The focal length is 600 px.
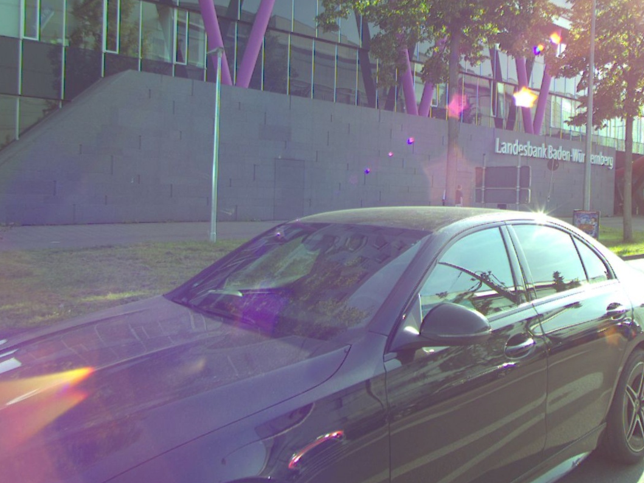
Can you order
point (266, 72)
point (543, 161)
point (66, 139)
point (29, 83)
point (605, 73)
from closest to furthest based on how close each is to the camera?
1. point (66, 139)
2. point (29, 83)
3. point (605, 73)
4. point (266, 72)
5. point (543, 161)

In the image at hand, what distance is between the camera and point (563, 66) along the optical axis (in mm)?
20260

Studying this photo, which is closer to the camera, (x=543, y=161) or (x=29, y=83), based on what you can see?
(x=29, y=83)

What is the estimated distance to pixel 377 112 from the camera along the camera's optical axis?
2719 centimetres

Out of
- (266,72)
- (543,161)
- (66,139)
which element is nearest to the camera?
(66,139)

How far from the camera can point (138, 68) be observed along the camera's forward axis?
2187 centimetres

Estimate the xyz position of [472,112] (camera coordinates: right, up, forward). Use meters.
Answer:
(8.58, 7.06, 34.17)

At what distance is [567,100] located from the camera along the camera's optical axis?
43.6 m

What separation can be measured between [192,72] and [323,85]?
21.8 feet

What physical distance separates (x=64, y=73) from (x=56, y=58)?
1.78ft

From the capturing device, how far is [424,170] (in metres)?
29.6

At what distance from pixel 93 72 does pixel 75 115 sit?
3.22m

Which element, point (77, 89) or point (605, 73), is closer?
point (77, 89)

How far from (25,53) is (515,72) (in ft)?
90.1

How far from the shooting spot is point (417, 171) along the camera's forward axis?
29.2m

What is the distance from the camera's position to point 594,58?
64.7ft

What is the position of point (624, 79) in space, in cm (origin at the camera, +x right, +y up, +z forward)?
(1138, 586, 2247)

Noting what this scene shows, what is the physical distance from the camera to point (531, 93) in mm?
37875

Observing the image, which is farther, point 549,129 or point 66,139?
point 549,129

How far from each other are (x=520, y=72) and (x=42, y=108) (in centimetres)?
2605

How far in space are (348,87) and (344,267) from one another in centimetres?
2525

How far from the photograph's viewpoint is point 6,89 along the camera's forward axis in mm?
19304

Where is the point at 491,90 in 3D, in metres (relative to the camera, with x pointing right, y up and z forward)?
(10.04, 8.54, 35.29)
